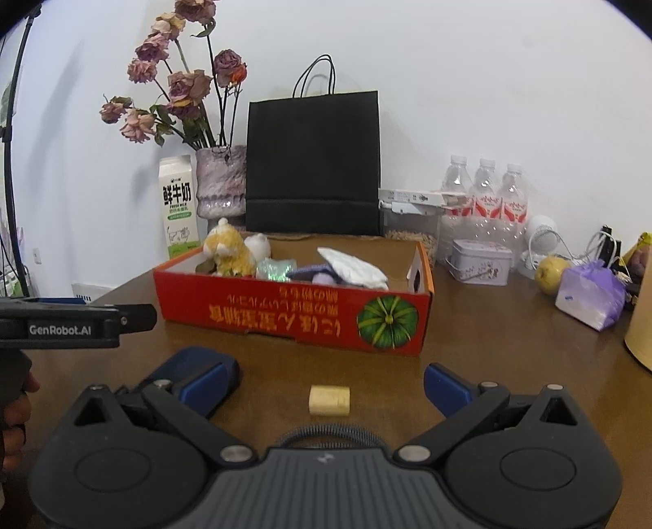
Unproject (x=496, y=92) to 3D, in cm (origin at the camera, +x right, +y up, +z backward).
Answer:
(35.0, 41.8, -45.0)

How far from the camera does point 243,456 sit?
0.180 feet

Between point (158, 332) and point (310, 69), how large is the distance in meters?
0.570

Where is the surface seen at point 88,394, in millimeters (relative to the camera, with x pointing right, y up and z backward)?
(-71, -30, -65)

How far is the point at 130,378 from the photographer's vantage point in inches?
9.75

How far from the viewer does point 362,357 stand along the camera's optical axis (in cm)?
29.3

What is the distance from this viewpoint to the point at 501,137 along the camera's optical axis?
0.487m

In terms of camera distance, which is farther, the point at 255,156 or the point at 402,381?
the point at 255,156

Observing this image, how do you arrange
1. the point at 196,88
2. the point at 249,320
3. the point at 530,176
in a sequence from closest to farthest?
the point at 249,320 < the point at 196,88 < the point at 530,176

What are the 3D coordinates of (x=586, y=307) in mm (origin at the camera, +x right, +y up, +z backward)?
(384, -20, -325)

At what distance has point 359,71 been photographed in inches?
19.79

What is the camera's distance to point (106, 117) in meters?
0.449

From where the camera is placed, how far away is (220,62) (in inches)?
14.96

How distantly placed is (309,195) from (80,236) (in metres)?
0.953

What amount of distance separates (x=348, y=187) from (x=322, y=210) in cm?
6.2

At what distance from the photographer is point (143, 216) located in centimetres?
74.5

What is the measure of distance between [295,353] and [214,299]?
109mm

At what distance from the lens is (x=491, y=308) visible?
0.388m

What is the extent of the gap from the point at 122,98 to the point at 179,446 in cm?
74.5

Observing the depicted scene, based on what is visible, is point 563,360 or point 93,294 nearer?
point 563,360

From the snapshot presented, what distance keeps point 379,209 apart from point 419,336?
287 mm

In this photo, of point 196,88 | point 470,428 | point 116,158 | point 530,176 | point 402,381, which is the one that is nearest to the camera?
point 470,428

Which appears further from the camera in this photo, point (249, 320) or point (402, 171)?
point (402, 171)
